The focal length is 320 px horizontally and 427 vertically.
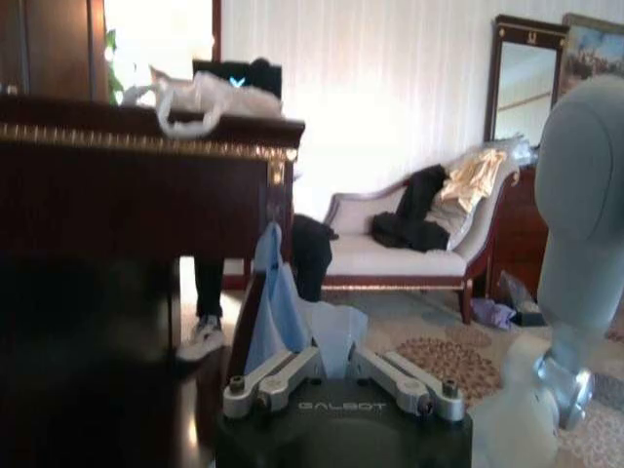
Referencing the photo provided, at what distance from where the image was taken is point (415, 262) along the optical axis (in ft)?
7.049

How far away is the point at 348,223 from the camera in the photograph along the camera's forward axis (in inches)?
100.63

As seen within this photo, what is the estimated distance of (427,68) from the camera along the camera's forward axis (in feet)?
8.917

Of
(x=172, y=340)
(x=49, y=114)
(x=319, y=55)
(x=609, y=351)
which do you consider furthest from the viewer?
(x=319, y=55)

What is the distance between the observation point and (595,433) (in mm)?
1353

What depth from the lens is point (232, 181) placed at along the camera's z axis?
0.511m

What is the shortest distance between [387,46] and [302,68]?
734mm

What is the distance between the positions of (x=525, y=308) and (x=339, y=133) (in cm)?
170.5

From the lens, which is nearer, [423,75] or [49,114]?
[49,114]

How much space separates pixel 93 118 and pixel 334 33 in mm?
2400

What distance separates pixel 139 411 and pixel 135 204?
0.790 m

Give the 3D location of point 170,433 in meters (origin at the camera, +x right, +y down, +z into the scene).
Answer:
(-0.499, 0.506, 1.083)

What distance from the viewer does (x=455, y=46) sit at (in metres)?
2.739

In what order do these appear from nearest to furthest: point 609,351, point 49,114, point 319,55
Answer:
1. point 49,114
2. point 609,351
3. point 319,55

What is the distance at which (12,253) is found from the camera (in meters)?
0.448

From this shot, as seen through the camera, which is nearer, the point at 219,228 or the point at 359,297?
the point at 219,228

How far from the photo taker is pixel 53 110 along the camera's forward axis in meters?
0.445

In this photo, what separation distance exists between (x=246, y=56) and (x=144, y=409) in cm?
199.9

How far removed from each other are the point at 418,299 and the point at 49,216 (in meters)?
2.454

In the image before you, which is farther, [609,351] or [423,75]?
[423,75]

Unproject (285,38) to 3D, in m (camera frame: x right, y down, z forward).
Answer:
(-0.237, -1.156, 2.463)

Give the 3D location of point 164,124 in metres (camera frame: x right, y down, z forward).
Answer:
(-0.204, -0.114, 0.426)

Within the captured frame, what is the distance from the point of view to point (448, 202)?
2275mm
